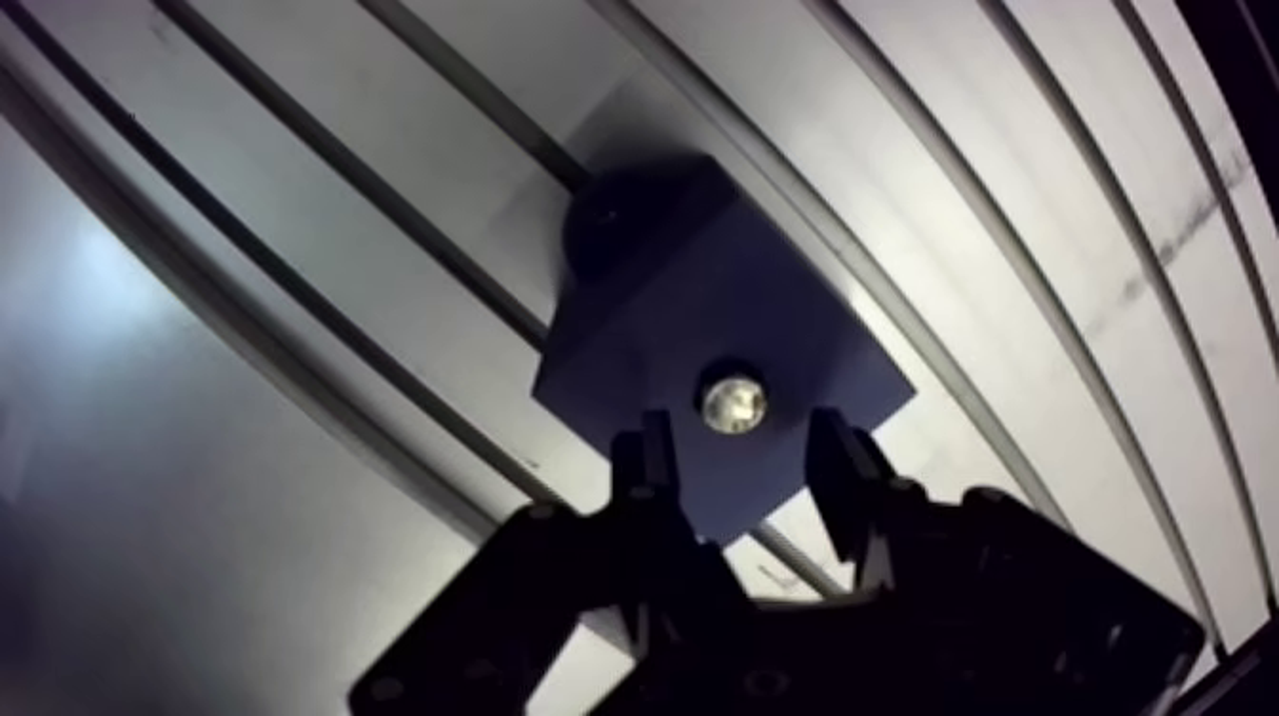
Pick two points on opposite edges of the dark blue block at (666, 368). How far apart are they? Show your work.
Real size ~ 7.3 cm
Edge pixels: (586, 443), (796, 249)
Size in the image = sqrt((796 - 586)**2 + (443 - 249)**2) = 286 px
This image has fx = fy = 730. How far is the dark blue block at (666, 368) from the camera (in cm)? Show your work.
Distance = focal length * real size / size in the image = 730 * 7.3 / 286 = 18.6 cm
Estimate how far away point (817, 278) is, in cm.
17.4
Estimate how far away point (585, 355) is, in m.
0.18
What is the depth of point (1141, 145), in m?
0.22
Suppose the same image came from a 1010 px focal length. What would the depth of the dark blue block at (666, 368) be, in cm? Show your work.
Distance = focal length * real size / size in the image = 1010 * 7.3 / 286 = 25.8 cm
